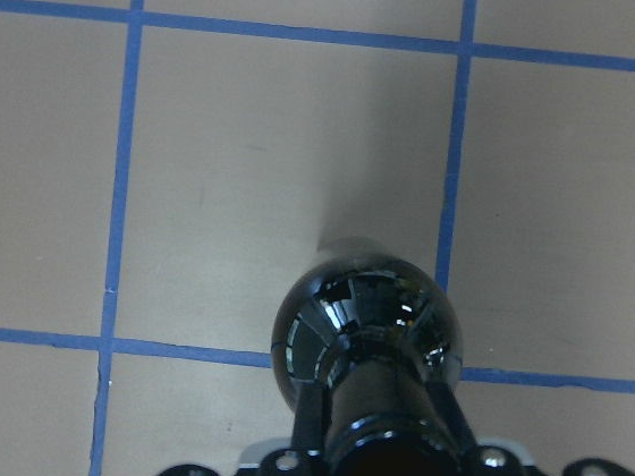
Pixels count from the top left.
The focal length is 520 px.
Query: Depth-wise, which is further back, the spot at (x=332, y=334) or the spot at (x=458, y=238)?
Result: The spot at (x=458, y=238).
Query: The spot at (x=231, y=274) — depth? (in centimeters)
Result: 38.8 cm.
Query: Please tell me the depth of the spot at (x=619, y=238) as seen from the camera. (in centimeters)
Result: 38.5 cm.
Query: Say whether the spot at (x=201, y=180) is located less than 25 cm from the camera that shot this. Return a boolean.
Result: False
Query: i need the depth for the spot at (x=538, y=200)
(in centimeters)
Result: 38.4 cm.
